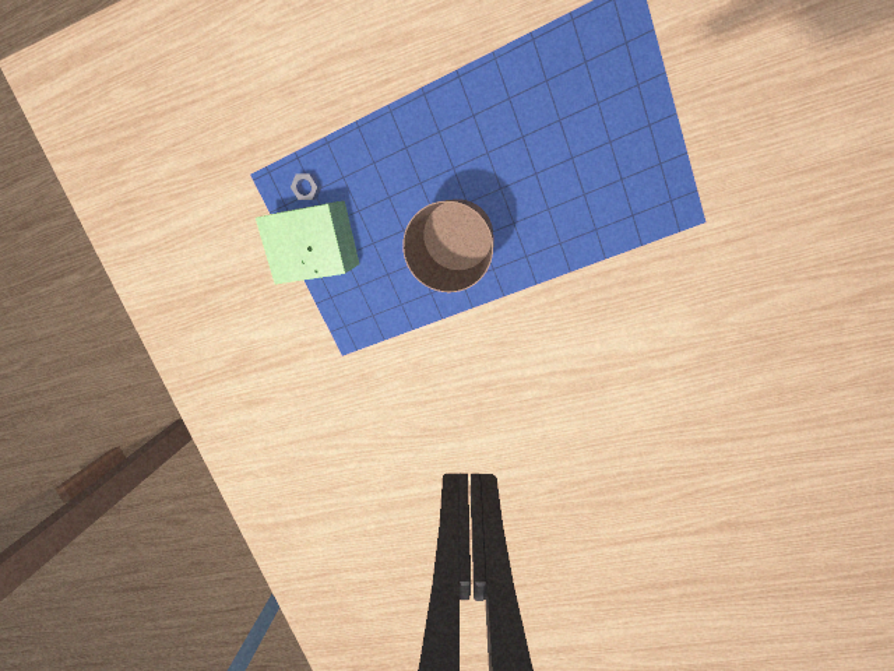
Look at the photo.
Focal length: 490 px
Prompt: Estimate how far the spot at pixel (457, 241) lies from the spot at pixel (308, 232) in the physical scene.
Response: 15.3 cm.

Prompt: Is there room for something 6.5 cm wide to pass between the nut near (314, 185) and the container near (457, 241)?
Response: Yes.

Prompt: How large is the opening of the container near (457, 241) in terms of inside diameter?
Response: 8.1 cm.

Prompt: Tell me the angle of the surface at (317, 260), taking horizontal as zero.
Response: 0°.

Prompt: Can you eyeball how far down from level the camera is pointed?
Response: 69°.

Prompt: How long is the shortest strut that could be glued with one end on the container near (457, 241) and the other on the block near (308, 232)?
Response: 7.4 cm.

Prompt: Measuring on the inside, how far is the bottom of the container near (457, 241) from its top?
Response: 7.6 cm.

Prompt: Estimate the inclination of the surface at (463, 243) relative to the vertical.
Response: 90°.

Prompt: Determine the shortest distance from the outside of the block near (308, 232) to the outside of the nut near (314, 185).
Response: 0.6 cm.

